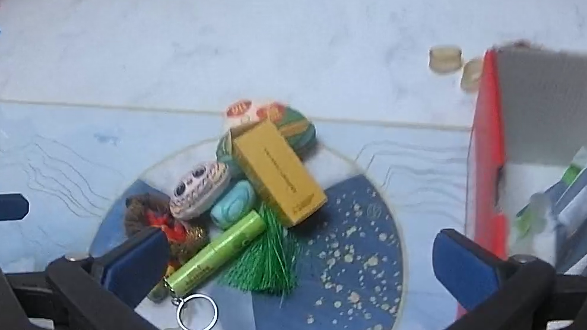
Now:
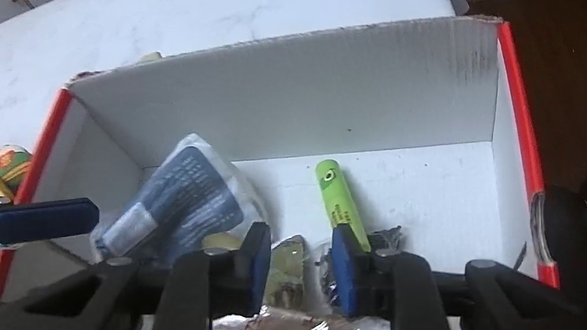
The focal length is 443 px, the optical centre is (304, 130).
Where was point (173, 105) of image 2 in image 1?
[583, 103]
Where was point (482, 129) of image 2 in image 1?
out of view
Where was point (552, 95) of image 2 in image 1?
out of view
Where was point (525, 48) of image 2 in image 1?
out of view
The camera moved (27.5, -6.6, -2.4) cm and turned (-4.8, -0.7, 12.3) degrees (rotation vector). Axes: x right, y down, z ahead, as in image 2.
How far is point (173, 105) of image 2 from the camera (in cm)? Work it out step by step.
In image 1: (583, 103)
Lens distortion: too large to triangulate
Depth ≈ 28.4 cm
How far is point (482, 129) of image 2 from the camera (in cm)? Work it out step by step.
In image 1: out of view, so can't triangulate
Depth ≈ 27.0 cm
